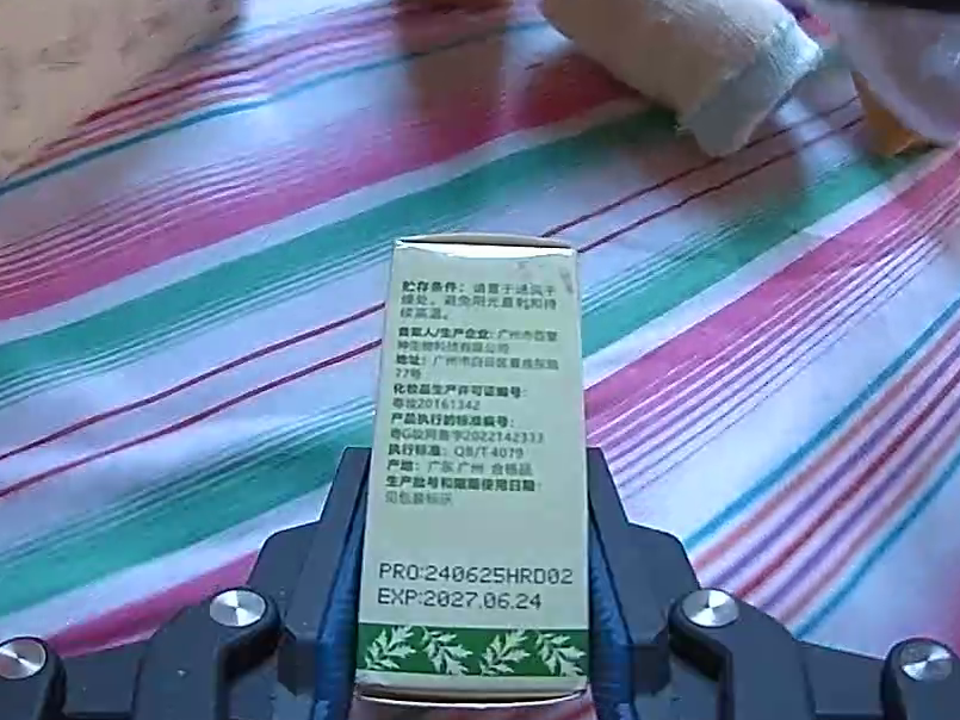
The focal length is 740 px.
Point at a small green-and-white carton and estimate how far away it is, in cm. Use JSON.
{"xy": [478, 457], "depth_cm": 9.7}
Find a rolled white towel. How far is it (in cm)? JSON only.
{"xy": [667, 28], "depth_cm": 18.2}
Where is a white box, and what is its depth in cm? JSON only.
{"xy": [70, 16], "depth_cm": 14.9}
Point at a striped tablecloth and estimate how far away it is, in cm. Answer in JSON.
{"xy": [70, 349], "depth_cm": 13.8}
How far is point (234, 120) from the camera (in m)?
0.181
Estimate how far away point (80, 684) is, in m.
0.066
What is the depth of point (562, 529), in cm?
9.2
